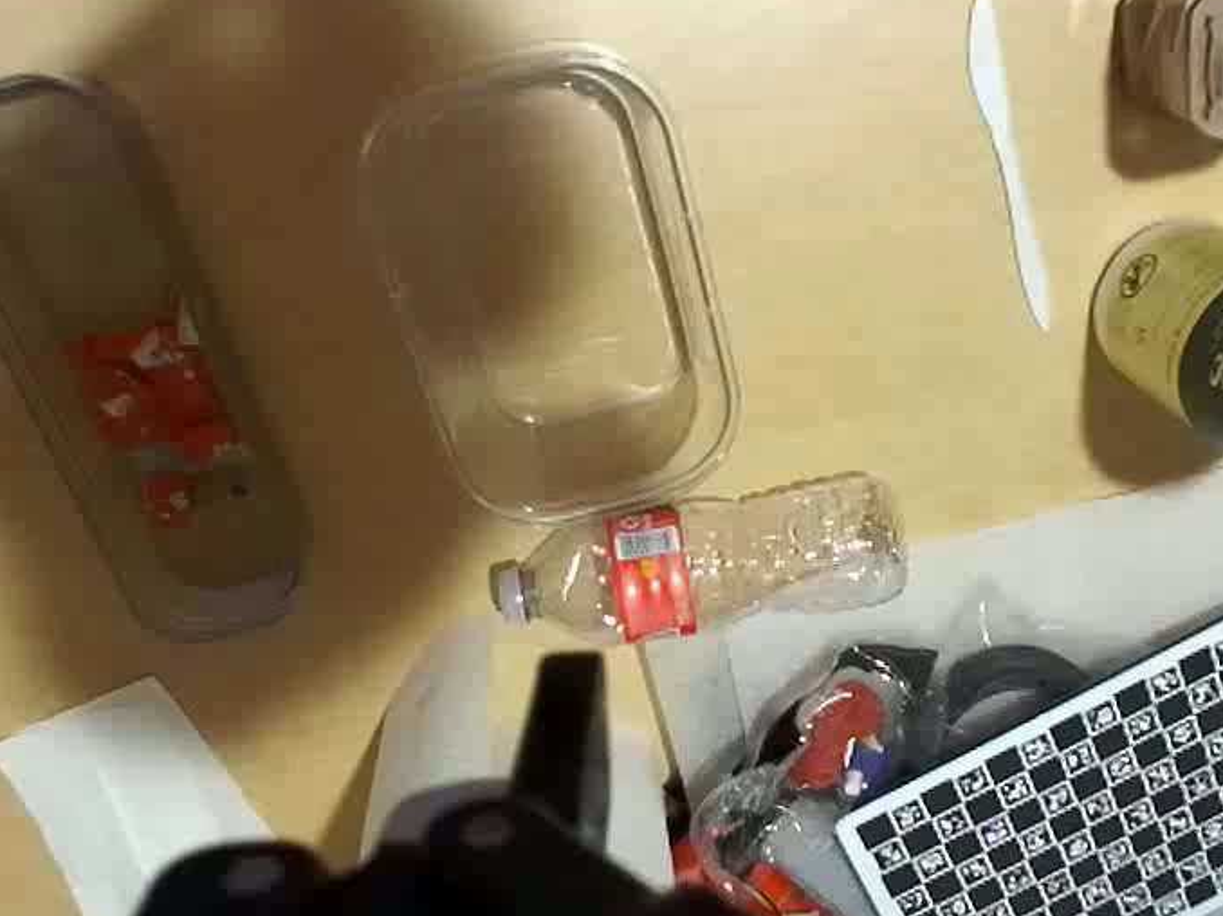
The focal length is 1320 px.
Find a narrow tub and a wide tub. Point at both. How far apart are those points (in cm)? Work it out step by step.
Narrow tub: at (35, 222), depth ≈ 58.1 cm
Wide tub: at (556, 283), depth ≈ 62.2 cm
Offset across the image ≈ 22.4 cm
Depth offset = 62.2 - 58.1 = 4.1 cm
Total distance = √(offset across the image² + depth offset²) = √(22.4² + 4.1²) = 22.8 cm
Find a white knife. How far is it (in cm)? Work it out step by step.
Location: (1011, 157)
Opposite edges: (974, 0), (1038, 326)
Apparent span = √((1038 - 974)² + (326 - 0)²) = 332 px
True span ≈ 15.6 cm
Depth = focal length · true span / apparent span = 1320 · 15.6 / 332 = 62.0 cm
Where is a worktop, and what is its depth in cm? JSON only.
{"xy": [828, 228], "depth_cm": 62.8}
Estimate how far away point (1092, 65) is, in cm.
61.1
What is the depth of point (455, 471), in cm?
65.7
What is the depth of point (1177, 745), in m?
0.749
